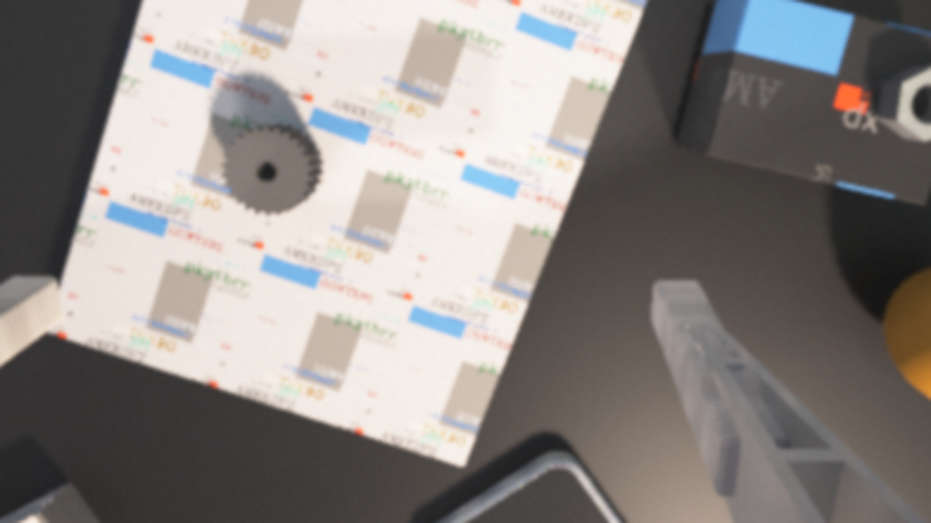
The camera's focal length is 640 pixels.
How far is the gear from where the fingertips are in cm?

Approximately 10.7 cm

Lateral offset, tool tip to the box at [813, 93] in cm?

11.8 cm right

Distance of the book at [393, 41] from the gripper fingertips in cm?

Approximately 11.8 cm

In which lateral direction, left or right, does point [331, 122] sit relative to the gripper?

Left

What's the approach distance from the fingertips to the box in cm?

Approximately 9.5 cm

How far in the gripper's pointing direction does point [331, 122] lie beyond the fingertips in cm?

Approximately 10.7 cm

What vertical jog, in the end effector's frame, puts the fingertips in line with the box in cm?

2.0 cm up

